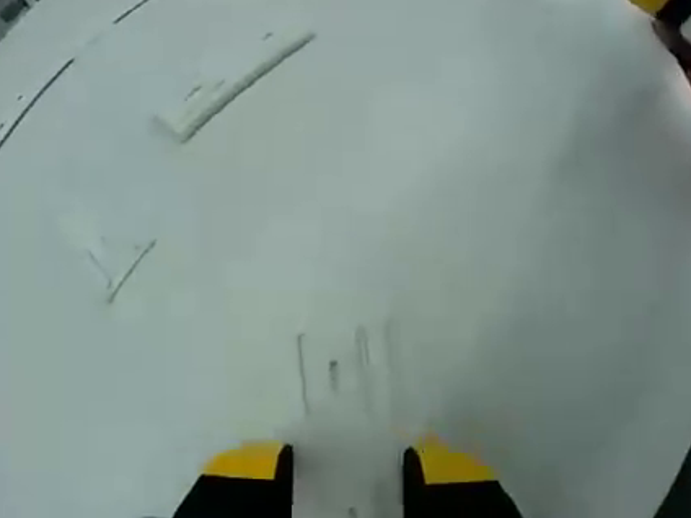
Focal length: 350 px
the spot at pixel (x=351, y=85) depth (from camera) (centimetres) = 17.1
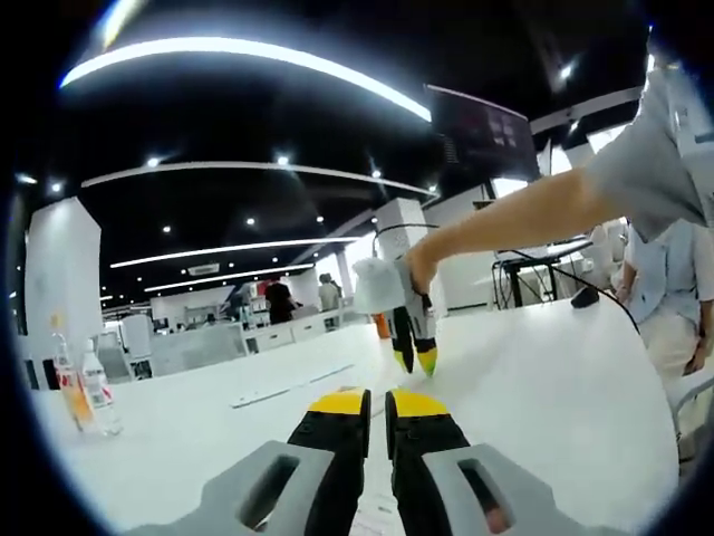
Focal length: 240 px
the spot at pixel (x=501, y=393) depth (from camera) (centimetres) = 23.5
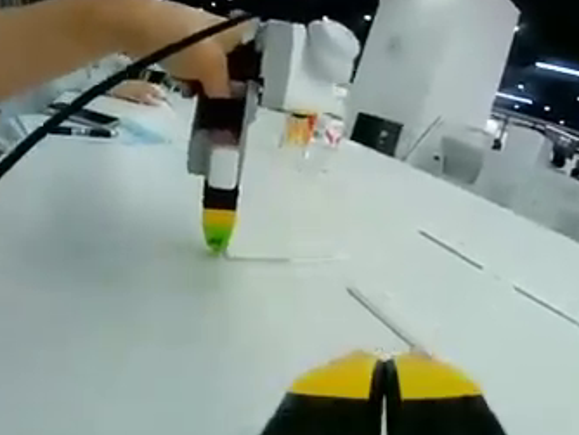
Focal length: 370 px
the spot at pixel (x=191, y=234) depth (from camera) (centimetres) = 33.2
